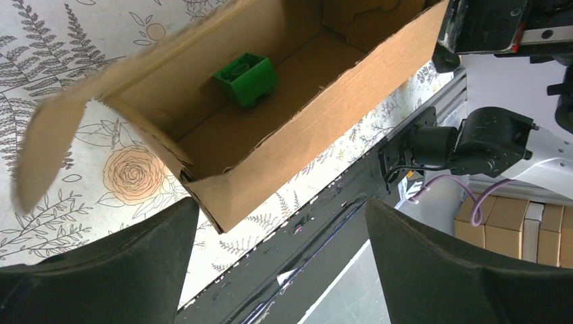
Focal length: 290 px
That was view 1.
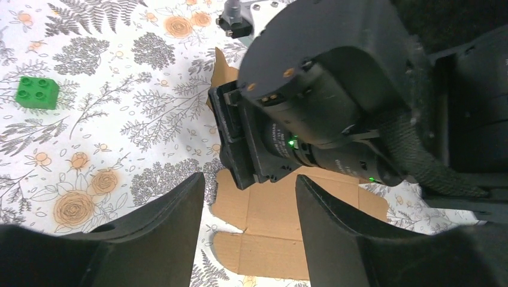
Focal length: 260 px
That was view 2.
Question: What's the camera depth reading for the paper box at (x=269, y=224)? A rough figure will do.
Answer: About 342 millimetres.

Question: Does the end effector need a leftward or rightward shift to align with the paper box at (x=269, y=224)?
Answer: Right.

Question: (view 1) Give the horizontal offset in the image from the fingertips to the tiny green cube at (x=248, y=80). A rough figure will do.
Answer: Left by 26 millimetres.

